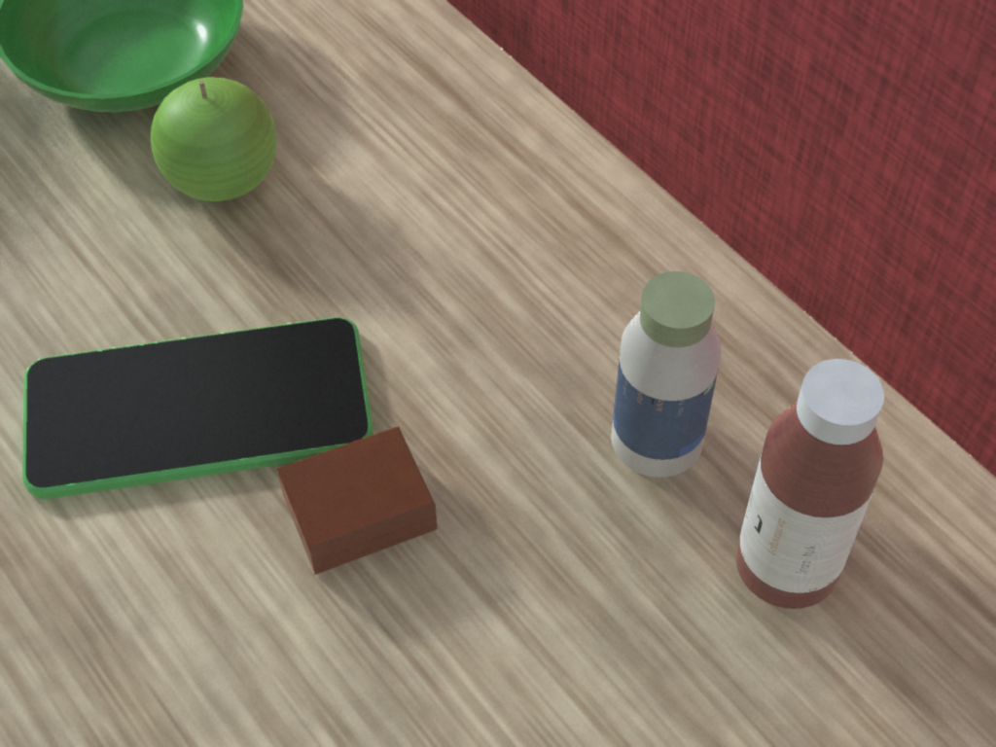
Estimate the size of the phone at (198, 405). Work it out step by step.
True span ≈ 15.9 cm
Edges: (23, 431), (365, 381)
Apparent span = √((365 - 23)² + (431 - 381)²) = 346 px
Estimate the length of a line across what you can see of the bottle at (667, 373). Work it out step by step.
True span ≈ 4.1 cm
Edges: (618, 367), (714, 380)
Apparent span = √((714 - 618)² + (380 - 367)²) = 97 px
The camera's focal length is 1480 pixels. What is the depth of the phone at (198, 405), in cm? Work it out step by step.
Depth = focal length × true span / apparent span = 1480 × 15.9 / 346 = 68.0 cm
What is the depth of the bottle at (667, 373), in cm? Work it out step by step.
Depth = focal length × true span / apparent span = 1480 × 4.1 / 97 = 62.6 cm
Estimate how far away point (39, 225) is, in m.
0.770
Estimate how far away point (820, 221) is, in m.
0.998
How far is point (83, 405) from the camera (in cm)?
69.3
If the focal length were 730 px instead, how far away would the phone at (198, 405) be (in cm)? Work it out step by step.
Depth = focal length × true span / apparent span = 730 × 15.9 / 346 = 33.5 cm
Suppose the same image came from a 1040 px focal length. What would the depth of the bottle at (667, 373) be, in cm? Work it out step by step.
Depth = focal length × true span / apparent span = 1040 × 4.1 / 97 = 44.0 cm
